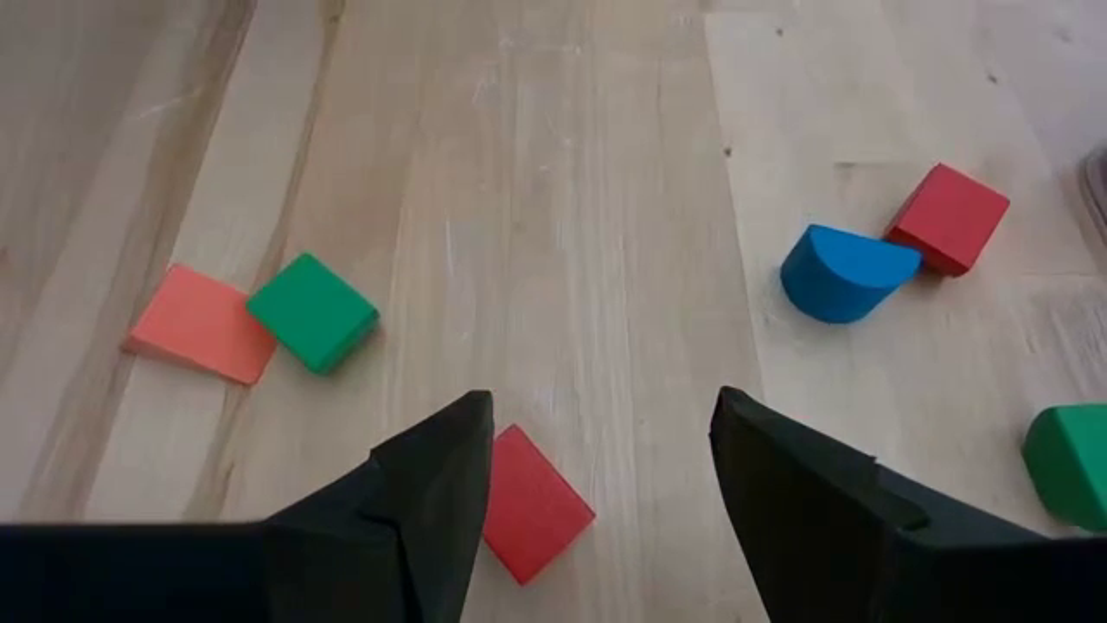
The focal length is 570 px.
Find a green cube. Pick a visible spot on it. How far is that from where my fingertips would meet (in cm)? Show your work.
Where the fingertips would meet: pixel (612, 411), depth ~ 10.9 cm
Green cube: pixel (308, 308), depth ~ 19.6 cm
Forward = object depth - fingertip depth = 19.6 - 10.9 = 8.7 cm
Right of the fingertips ~ -9.7 cm
Down from the fingertips ~ -2.1 cm
Distance = sqrt(forward**2 + right**2 + down**2) = sqrt(8.7**2 + (-9.7)**2 + (-2.1)**2) = 13.2 cm
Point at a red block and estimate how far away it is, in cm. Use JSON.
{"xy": [947, 218], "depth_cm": 20.8}
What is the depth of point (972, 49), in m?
0.274
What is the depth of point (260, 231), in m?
0.236
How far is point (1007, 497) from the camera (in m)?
0.186
